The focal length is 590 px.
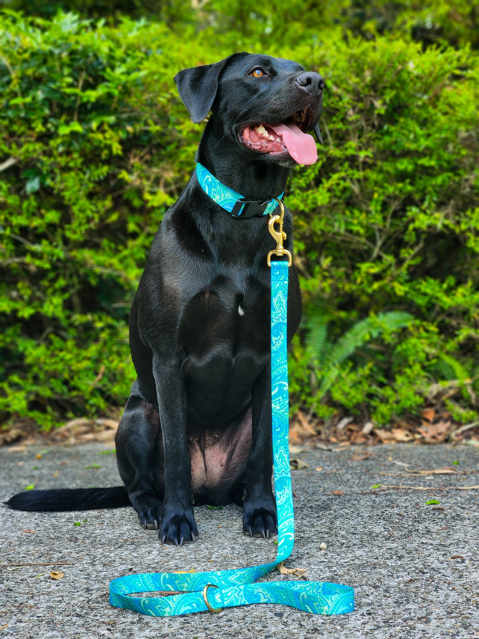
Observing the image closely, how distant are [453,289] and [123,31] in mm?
3139

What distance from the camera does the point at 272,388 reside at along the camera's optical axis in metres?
2.16

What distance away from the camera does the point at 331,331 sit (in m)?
4.74

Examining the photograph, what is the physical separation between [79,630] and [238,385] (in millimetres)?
1138

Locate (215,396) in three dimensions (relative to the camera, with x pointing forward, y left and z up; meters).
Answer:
(2.53, 0.10, -0.33)

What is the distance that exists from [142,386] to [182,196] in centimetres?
89

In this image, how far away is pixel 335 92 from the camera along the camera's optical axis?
396 centimetres

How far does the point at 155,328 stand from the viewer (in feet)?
7.86

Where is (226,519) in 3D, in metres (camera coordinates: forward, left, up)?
(2.56, 0.06, -0.87)

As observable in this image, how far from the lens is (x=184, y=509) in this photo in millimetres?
2348

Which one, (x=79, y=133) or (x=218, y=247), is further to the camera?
(x=79, y=133)

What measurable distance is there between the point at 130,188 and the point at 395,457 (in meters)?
2.74

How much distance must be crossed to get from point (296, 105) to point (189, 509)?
1626 millimetres

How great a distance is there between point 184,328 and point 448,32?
5.87 metres

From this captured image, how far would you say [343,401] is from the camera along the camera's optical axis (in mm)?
4324

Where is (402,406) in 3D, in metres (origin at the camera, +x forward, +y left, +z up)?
(4.22, -1.17, -0.62)

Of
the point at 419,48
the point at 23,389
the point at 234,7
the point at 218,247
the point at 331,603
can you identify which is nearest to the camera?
the point at 331,603

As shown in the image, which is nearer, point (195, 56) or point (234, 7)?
point (195, 56)

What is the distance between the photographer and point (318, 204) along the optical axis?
404 centimetres

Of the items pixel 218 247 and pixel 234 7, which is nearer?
pixel 218 247

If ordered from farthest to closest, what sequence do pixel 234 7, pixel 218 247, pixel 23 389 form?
pixel 234 7 → pixel 23 389 → pixel 218 247

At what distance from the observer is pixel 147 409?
272 centimetres

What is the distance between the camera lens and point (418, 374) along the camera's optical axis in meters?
4.25
